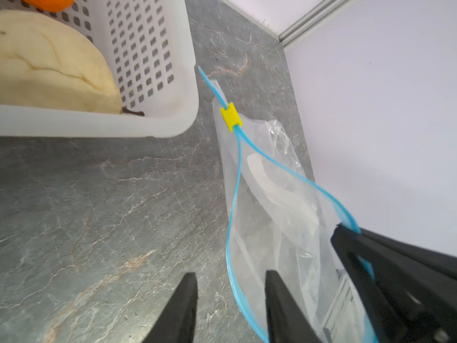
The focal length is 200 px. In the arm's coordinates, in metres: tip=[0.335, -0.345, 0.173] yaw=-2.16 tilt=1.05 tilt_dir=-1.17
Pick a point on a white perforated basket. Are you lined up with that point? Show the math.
White perforated basket: pixel (139, 33)
Spot straight below the gripper: (119, 266)
Gap right in the image ≈ -0.039 m (measured in the arm's xy plane; from this camera angle, the point appears right of the landing spot)
Gap up in the image ≈ 0.192 m
Image right, in the arm's axes = (cos(yaw), sin(yaw)) = (cos(-2.16), sin(-2.16)) = (-0.556, -0.831)
Image up, in the arm's axes = (-sin(yaw), cos(yaw)) = (0.831, -0.556)
Move = gap right * image right + gap up * image up = -0.039 * (-0.556, -0.831) + 0.192 * (0.831, -0.556) = (0.181, -0.074) m
Target = tip + move = (0.335, -0.345) + (0.181, -0.074) = (0.516, -0.419) m
Distance to move = sqrt(0.181^2 + (-0.074)^2) = 0.196 m
Lined up (within 0.02 m)? 0.196 >= 0.02, so no
